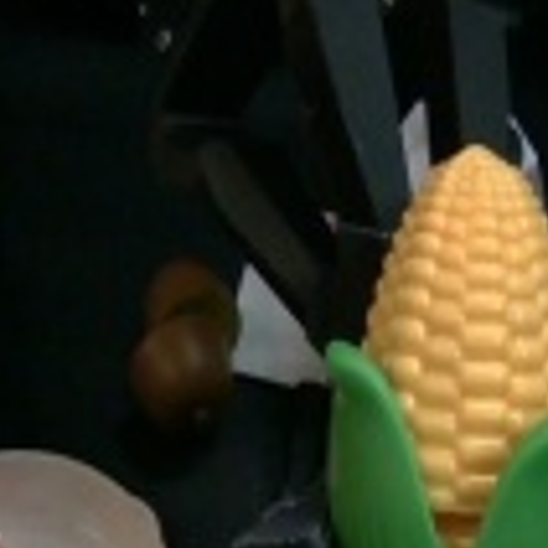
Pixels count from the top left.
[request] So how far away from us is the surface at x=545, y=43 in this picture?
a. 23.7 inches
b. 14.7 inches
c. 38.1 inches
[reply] a
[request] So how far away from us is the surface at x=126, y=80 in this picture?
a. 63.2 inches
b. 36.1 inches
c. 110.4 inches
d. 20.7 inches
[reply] d
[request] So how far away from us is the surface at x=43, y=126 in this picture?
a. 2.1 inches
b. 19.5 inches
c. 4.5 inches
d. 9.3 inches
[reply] b
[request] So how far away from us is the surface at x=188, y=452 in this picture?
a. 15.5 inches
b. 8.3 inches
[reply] a
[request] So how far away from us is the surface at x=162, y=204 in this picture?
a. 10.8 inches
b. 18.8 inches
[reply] b
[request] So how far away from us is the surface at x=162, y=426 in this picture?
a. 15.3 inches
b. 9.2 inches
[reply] a
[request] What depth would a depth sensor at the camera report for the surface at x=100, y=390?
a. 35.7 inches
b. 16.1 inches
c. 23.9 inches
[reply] b
